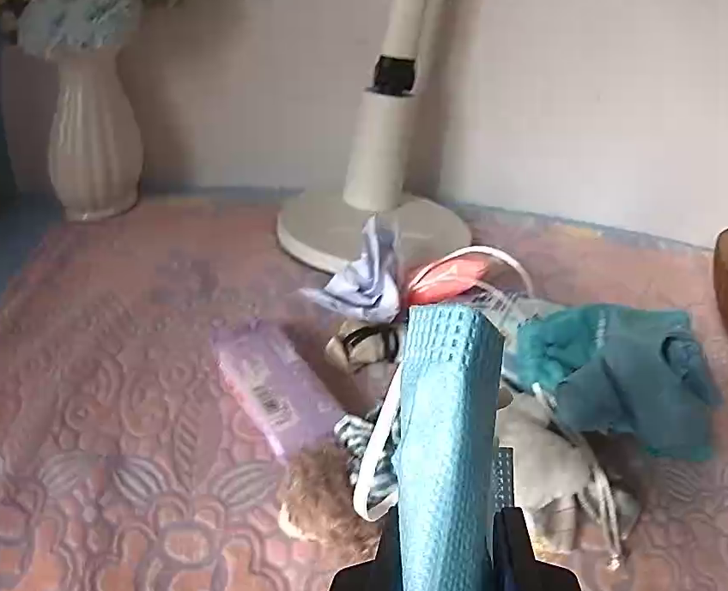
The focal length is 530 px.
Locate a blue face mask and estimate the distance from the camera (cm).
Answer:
(445, 450), 9.2 cm

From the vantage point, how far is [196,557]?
204mm

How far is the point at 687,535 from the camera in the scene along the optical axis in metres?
0.22

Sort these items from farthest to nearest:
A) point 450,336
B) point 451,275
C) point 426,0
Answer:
point 426,0
point 451,275
point 450,336

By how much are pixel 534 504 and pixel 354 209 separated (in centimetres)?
29.2

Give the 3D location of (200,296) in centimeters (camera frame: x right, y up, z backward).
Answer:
(-11.0, 0.2, -34.3)

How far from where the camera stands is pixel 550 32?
42.1cm

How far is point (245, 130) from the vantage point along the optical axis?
1.578 ft

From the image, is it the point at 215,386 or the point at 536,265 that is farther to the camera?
the point at 536,265

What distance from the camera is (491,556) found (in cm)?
9.1

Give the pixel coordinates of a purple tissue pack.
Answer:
(277, 399)

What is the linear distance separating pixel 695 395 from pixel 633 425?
0.127 feet

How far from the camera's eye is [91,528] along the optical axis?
0.671ft

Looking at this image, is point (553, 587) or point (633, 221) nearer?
point (553, 587)

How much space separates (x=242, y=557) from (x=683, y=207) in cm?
56.5

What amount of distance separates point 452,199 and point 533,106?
12.5 centimetres

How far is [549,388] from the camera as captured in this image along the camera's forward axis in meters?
0.24

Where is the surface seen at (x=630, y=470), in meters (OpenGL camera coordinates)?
(0.150, -0.097, -0.259)

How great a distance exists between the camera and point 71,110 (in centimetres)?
38.1
